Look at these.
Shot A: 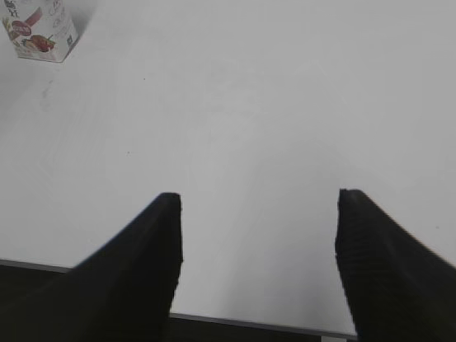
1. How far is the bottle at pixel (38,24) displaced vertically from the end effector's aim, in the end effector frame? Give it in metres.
0.01m up
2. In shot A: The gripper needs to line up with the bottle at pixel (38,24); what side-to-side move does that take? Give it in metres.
0.21m to the left
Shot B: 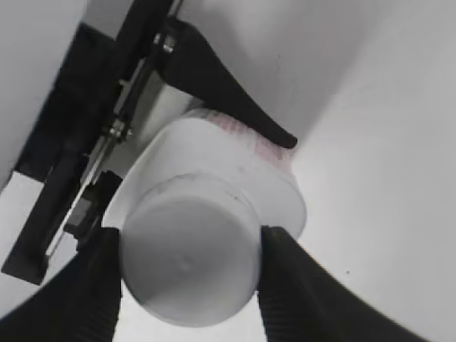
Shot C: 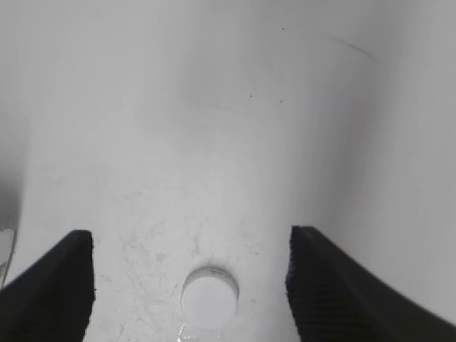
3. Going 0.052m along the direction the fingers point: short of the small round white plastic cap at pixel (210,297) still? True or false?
True
